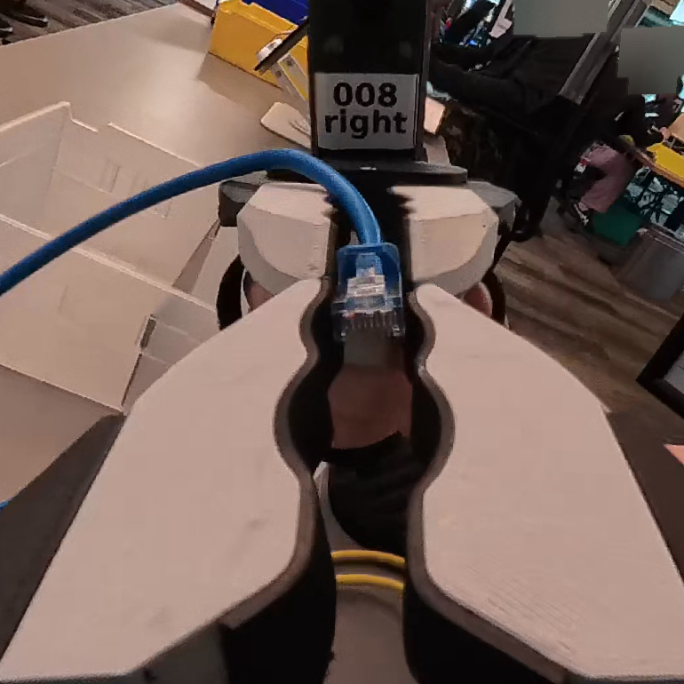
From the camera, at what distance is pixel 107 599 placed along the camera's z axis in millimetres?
72

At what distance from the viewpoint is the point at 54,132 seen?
21.71 inches

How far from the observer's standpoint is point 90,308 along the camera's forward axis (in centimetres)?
41.6

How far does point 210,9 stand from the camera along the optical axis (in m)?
1.855

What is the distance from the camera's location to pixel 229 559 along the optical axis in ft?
0.249

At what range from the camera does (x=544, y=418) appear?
92 millimetres
